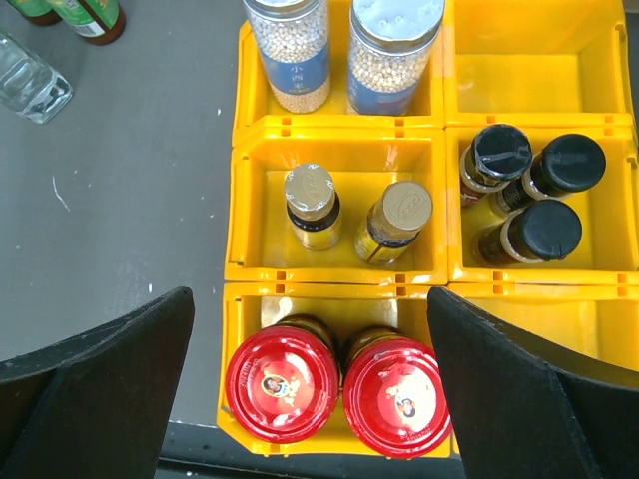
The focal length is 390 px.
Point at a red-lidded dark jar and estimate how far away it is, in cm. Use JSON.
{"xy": [283, 374], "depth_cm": 22.1}
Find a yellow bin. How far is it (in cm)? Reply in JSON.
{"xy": [604, 258], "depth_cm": 33.8}
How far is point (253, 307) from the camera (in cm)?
34.2
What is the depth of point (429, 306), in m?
0.148
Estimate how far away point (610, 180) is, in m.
0.337
